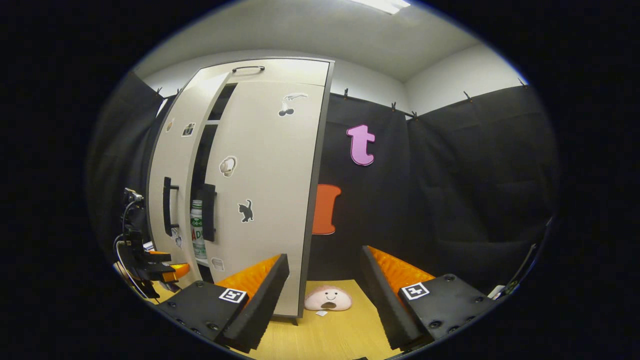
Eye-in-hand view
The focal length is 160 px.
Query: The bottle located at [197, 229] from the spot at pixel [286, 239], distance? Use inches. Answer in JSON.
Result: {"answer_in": 11.2}
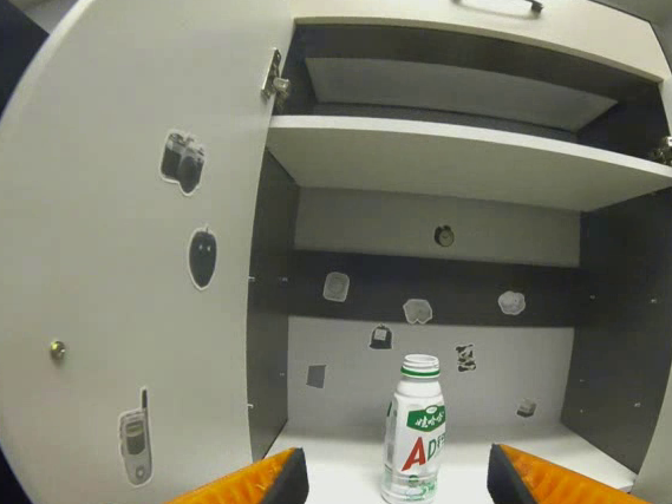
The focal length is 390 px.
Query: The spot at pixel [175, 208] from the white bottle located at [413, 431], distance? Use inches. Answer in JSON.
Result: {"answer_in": 12.0}
